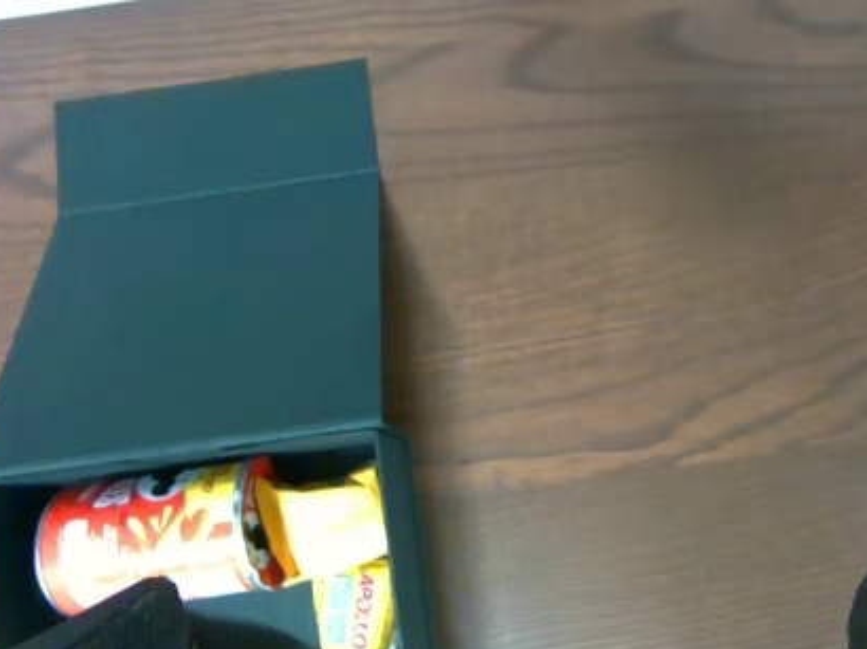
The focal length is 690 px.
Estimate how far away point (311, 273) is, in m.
0.379
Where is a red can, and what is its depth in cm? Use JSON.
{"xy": [130, 529], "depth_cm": 32.7}
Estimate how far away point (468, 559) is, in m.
0.392
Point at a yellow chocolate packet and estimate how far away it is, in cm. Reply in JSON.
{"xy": [356, 645], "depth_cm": 36.0}
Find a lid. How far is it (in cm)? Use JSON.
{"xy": [197, 347], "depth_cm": 35.3}
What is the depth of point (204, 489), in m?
0.335
